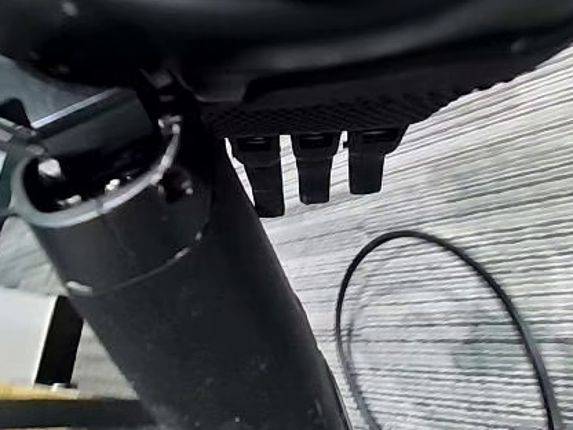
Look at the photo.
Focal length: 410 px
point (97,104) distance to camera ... 60mm
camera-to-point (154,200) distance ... 61mm
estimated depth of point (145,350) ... 69mm
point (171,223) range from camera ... 63mm
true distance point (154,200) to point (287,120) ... 26mm
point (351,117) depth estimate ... 72mm
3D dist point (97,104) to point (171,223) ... 20mm
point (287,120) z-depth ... 72mm
